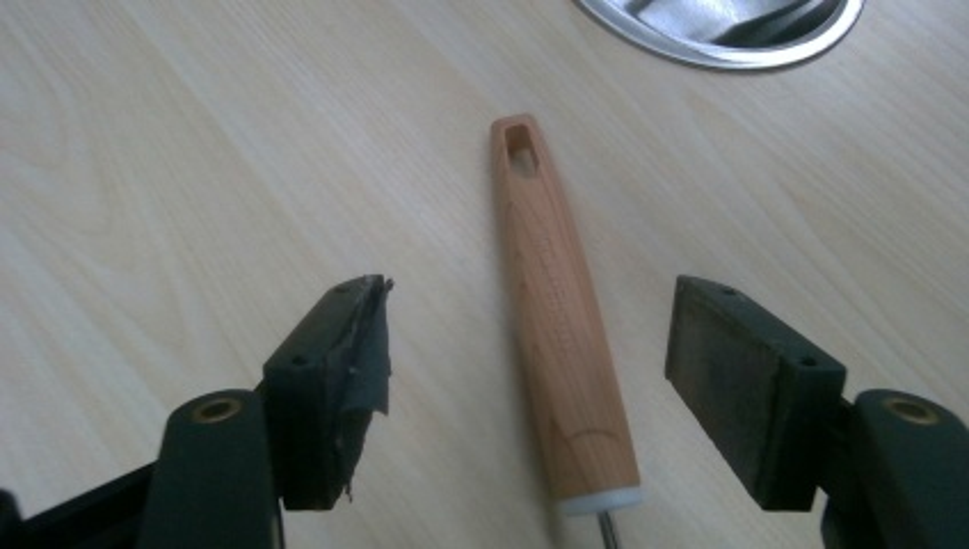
I need the width of the wooden handle.
Answer: 2.4 centimeters
Okay, and how long is the wooden handle?
Answer: 12.0 centimeters
